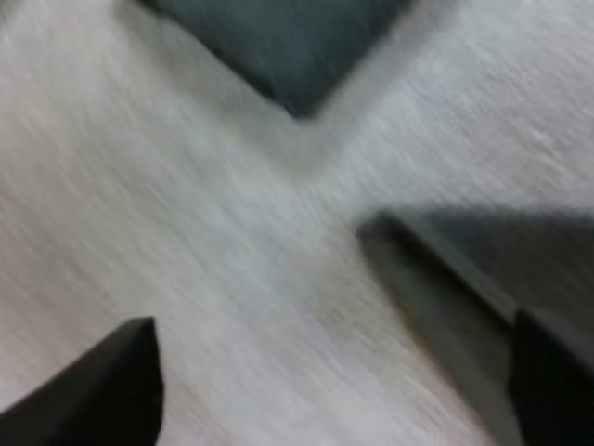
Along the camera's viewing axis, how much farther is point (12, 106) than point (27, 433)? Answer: ~9.1 inches
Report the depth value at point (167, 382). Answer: ~10.1 inches
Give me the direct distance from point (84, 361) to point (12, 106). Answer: ~10.3 inches
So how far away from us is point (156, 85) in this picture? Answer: ~10.9 inches
